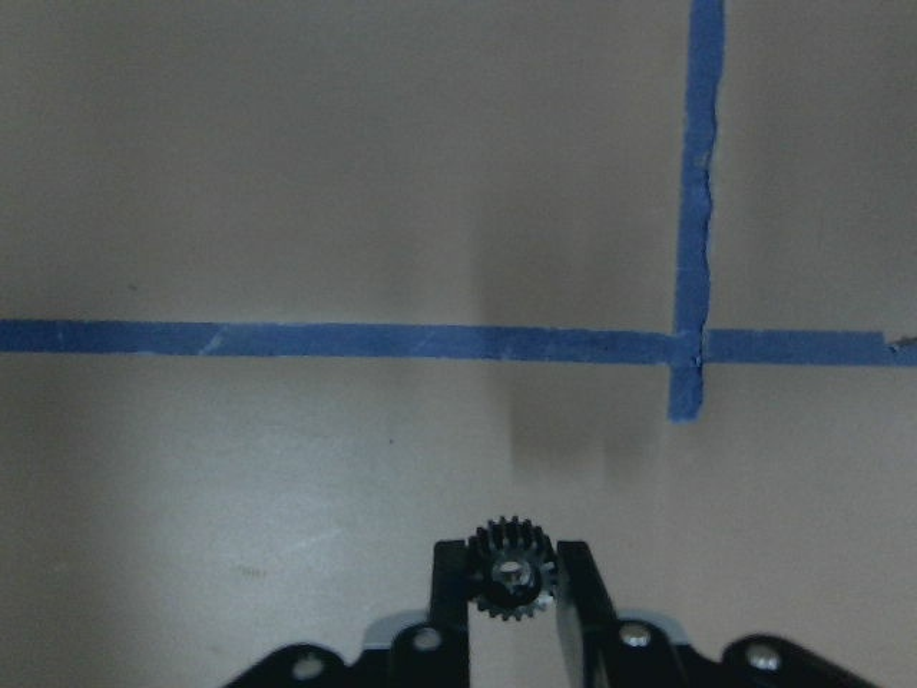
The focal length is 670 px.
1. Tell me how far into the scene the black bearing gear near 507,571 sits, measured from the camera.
About 6.2 inches.
